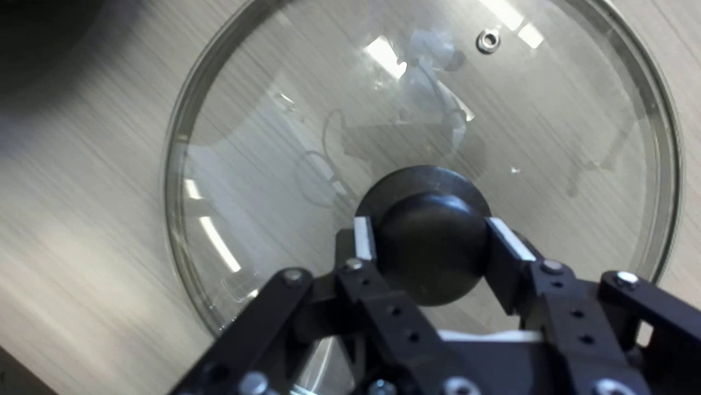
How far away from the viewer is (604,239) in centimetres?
21.1

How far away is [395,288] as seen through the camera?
0.520 feet

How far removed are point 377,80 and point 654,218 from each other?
15.7 centimetres

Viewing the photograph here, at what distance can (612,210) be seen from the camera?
207 millimetres

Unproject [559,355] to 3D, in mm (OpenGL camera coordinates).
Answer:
(44, -33, -85)

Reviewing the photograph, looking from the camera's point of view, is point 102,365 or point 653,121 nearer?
point 653,121

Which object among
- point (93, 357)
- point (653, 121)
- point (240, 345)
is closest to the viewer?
point (240, 345)

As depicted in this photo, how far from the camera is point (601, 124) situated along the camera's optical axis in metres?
0.196

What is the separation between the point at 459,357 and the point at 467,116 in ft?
0.462

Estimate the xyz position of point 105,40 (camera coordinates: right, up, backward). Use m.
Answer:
(-0.118, 0.076, -0.193)

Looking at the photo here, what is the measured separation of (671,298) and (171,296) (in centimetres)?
22.2

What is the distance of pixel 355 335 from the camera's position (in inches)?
4.36

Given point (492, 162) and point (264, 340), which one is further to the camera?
point (492, 162)

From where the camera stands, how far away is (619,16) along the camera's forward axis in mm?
182

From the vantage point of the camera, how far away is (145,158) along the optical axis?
206mm

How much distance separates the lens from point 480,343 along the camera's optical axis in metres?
0.095

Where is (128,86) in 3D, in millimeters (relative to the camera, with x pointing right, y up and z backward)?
(-110, 55, -198)

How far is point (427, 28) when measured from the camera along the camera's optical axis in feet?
0.613

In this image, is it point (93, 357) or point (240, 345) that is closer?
point (240, 345)

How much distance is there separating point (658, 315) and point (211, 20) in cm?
20.3

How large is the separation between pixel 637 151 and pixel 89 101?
0.895 ft

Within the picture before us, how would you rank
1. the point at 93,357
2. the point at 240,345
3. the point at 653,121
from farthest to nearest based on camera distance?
the point at 93,357, the point at 653,121, the point at 240,345

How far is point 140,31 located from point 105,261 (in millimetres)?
122
